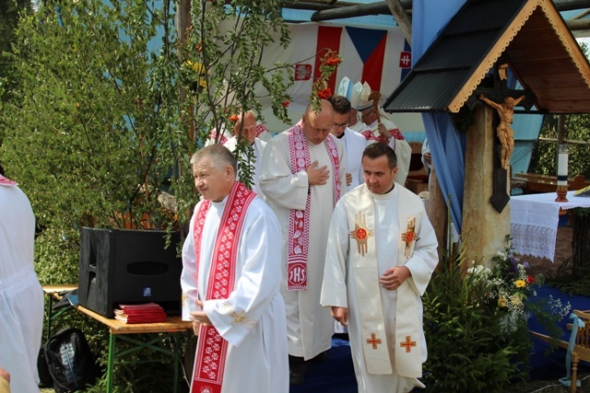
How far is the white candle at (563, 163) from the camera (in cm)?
708.2
